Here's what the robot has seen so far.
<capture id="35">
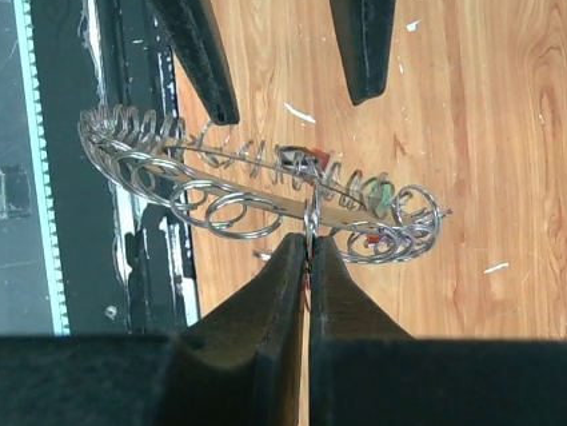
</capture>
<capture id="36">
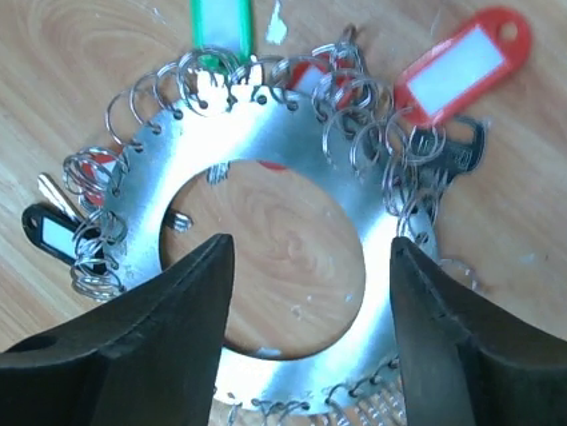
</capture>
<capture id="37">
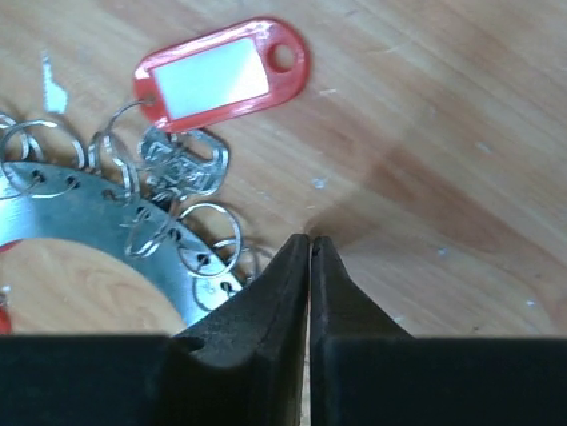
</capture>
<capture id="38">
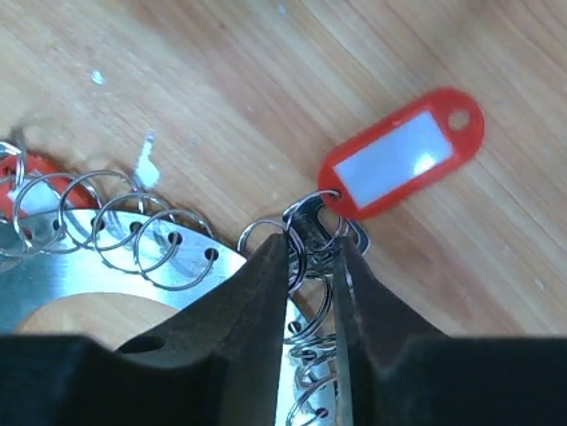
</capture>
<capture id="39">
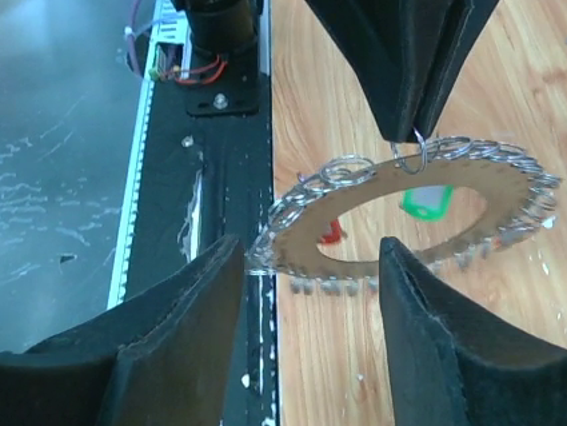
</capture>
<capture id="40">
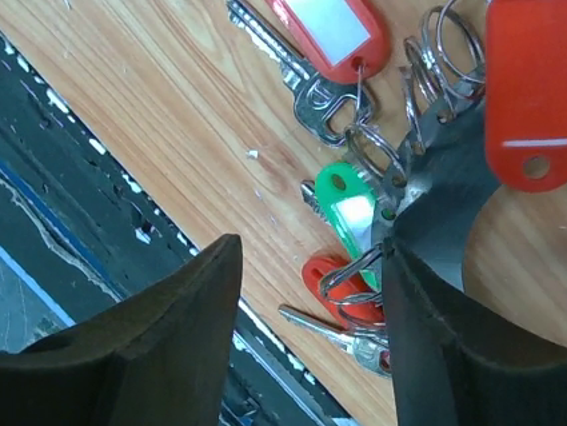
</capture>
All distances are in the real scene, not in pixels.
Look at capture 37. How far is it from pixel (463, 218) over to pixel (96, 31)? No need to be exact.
around 4 inches
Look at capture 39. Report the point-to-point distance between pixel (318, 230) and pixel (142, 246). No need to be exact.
around 10 inches
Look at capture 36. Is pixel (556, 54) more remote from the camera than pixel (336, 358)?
no
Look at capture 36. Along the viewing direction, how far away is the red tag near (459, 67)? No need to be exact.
around 6 inches
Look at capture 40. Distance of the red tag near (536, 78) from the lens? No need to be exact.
around 4 inches
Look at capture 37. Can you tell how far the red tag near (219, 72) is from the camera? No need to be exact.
around 5 inches
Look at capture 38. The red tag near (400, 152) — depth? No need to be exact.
around 5 inches
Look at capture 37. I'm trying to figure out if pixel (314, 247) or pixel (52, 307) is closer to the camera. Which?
pixel (314, 247)
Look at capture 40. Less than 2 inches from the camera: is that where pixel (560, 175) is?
no
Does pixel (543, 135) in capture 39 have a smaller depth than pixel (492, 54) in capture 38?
no
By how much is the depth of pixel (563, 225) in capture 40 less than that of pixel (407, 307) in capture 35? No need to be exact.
15 inches
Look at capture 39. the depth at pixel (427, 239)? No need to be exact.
around 16 inches
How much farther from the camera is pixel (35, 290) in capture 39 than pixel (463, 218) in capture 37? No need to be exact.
12 inches
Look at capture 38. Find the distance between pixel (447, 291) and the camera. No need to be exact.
around 6 inches
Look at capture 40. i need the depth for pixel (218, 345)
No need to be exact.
around 5 inches
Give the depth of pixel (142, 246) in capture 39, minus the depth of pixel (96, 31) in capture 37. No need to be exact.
12 inches
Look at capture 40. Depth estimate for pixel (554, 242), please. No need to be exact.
around 5 inches
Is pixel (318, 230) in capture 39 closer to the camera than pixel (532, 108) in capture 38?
no
